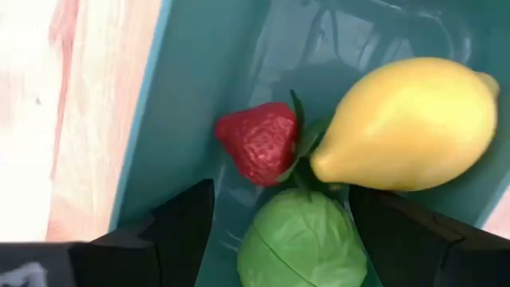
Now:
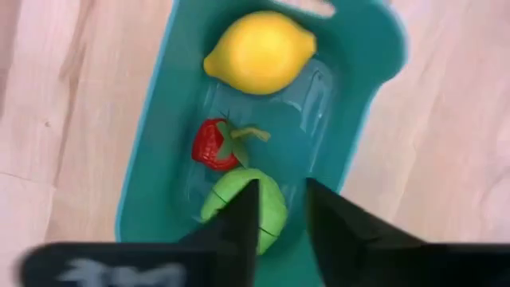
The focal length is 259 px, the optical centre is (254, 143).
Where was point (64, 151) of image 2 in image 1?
[60, 135]
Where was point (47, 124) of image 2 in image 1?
[38, 101]
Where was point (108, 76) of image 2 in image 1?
[111, 37]
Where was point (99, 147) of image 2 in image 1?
[101, 133]
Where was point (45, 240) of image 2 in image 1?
[46, 240]
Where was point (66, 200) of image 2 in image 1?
[65, 197]
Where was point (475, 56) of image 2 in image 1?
out of view
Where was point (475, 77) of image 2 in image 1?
out of view
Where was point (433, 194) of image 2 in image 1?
out of view
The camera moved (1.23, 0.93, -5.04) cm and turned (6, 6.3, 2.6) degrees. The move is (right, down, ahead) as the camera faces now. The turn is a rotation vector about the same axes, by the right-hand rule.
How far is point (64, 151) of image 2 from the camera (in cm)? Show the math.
In image 1: (60, 135)
Lens distortion: small
Corrected for the turn = (60, 135) rotated by (-6, -6.3, -2.6) degrees = (11, 173)
Parallax in x = 11 - 64 = -53 px
Pixels from centre = 11 - 254 = -243 px
Depth = (focal length * move right - pixels from centre * move ahead) / parallax = (259 * 1.23 - (-243) * (-5.04)) / (-53) = (318.57 - 1224.72) / (-53) = -906.15 / (-53) = 17.1 cm
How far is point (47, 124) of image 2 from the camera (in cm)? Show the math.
In image 1: (38, 101)
Lens distortion: small
Corrected for the turn = (38, 101) rotated by (-6, -6.3, -2.6) degrees = (-14, 137)
Parallax in x = -14 - 47 = -61 px
Pixels from centre = -14 - 254 = -268 px
Depth = (focal length * move right - pixels from centre * move ahead) / parallax = (259 * 1.23 - (-268) * (-5.04)) / (-61) = (318.57 - 1350.72) / (-61) = -1032.15 / (-61) = 16.9 cm
